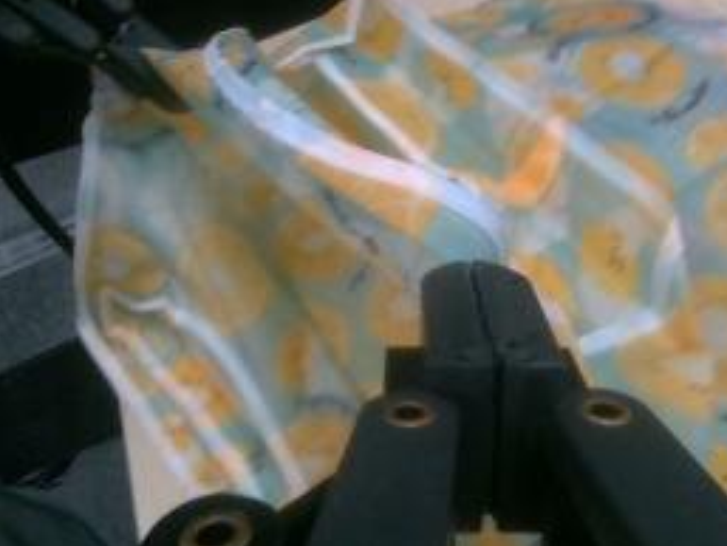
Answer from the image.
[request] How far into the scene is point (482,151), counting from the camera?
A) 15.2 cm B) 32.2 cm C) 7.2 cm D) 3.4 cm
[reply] B
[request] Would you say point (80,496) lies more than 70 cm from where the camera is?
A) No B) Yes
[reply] A
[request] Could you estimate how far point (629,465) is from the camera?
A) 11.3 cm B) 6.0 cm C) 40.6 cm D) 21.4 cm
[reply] B
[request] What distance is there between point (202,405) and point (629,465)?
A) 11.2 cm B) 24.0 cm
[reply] B
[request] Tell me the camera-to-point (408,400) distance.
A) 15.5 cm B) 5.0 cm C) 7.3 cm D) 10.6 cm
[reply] C
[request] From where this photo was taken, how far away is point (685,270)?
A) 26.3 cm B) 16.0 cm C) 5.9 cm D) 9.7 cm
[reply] A
